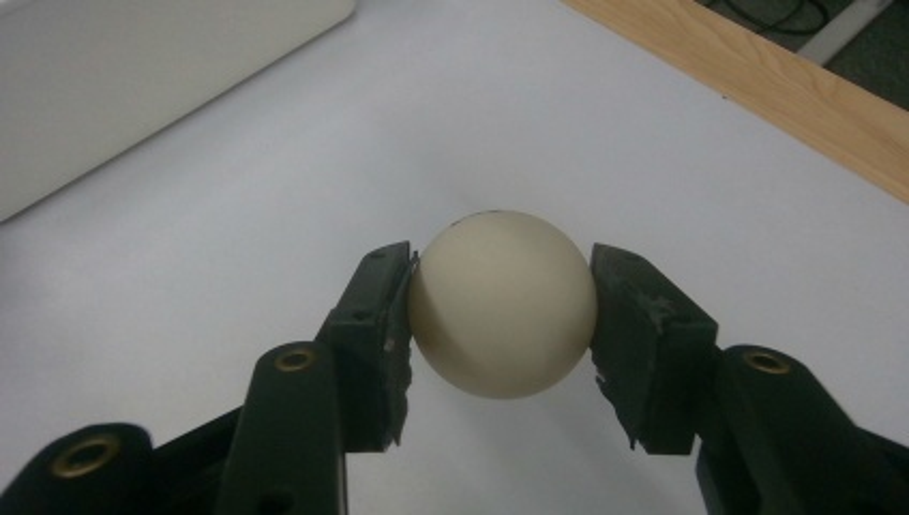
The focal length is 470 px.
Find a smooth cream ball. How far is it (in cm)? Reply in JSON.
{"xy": [483, 329], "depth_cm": 8.5}
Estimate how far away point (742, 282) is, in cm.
23.4
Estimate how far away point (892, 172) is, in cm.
27.7
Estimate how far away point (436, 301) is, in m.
0.089
